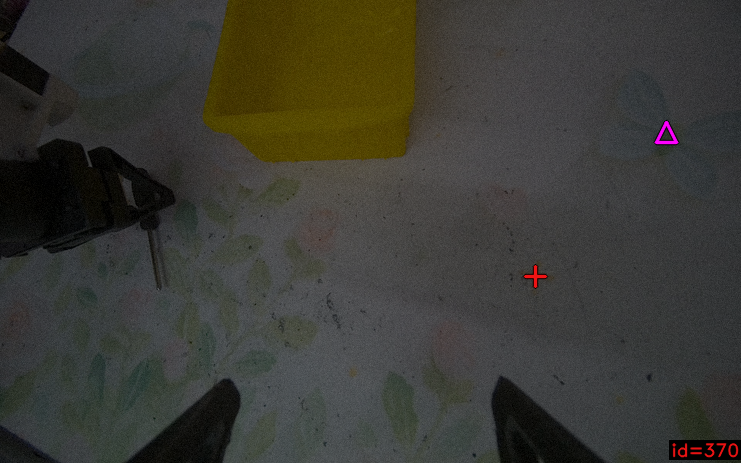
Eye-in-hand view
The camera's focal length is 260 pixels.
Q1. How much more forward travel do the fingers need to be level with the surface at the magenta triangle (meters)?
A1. About 0.165 m.

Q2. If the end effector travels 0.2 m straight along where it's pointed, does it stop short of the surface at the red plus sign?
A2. Nope.

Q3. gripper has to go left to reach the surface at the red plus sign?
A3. Nope.

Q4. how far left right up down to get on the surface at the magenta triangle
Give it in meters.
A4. 0.252 m to the right; 0.067 m up.

